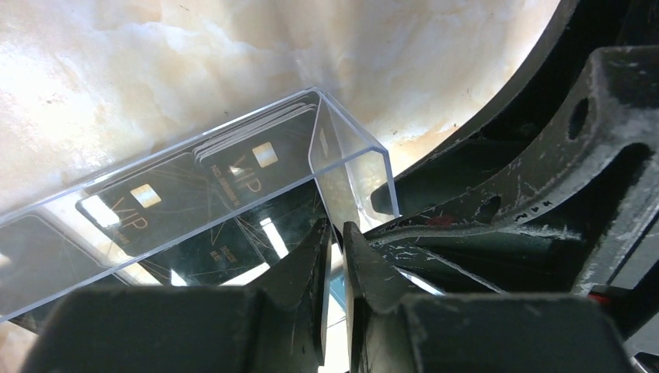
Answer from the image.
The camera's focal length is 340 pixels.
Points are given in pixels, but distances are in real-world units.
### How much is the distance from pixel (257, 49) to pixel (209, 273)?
12 centimeters.

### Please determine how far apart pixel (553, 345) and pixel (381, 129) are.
16 centimeters.

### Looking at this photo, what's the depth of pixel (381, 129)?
19 centimeters.

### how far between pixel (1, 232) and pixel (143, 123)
8 centimeters.

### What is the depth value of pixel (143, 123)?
14 centimeters.

